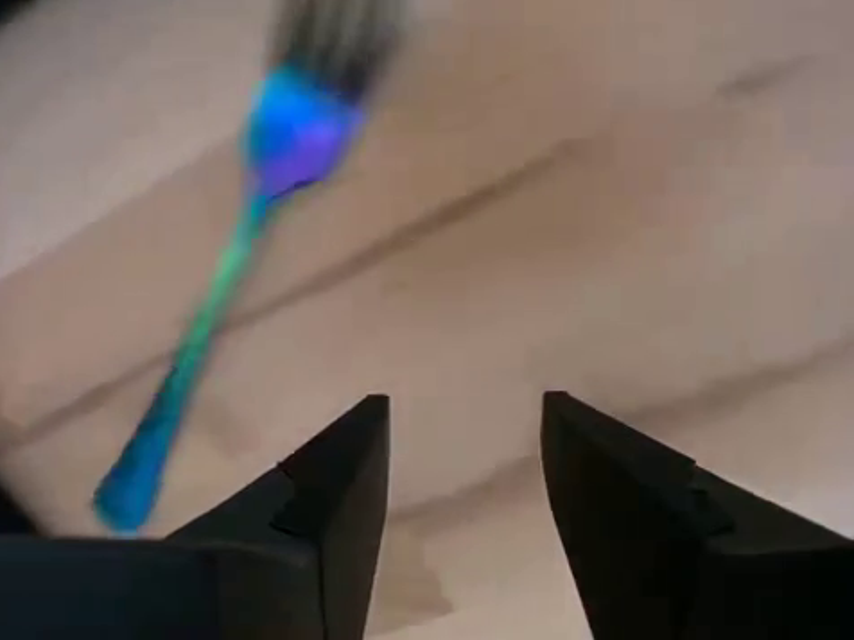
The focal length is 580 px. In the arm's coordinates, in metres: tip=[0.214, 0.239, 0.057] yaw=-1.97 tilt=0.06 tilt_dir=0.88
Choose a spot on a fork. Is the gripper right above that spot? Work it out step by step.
Fork: pixel (234, 264)
Spot straight below the gripper: (461, 317)
Gap right in the picture: about -0.067 m
Gap up in the picture: about 0.015 m
Picture right, in the arm's axes = (cos(yaw), sin(yaw)) = (cos(-1.97), sin(-1.97)) = (-0.389, -0.921)
Picture up, in the arm's axes = (-sin(yaw), cos(yaw)) = (0.921, -0.389)
Move = gap right * picture right + gap up * picture up = -0.067 * (-0.389, -0.921) + 0.015 * (0.921, -0.389) = (0.040, 0.056) m
Target = tip + move = (0.214, 0.239) + (0.040, 0.056) = (0.254, 0.295) m
Distance to move = sqrt(0.040^2 + 0.056^2) = 0.069 m
Lined up (within 0.02 m)? 0.069 >= 0.02, so no
